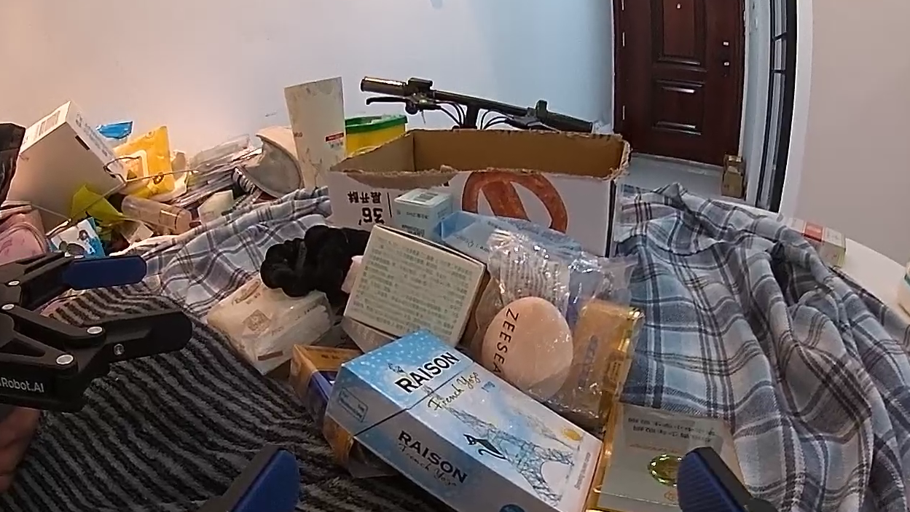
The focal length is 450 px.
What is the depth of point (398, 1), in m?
1.119
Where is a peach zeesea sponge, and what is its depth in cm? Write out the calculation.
Location: (527, 344)
Endpoints: (493, 318), (569, 369)
Apparent size = √((569 − 493)² + (369 − 318)²) = 92 px
Actual size ≈ 3.9 cm
Depth = focal length × actual size ÷ apparent size = 450 × 3.9 ÷ 92 = 19.1 cm
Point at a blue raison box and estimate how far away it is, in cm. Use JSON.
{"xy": [457, 438], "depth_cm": 13.4}
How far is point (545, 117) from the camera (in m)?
0.841
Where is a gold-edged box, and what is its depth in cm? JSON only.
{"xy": [655, 489], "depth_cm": 12.9}
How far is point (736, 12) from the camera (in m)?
2.668
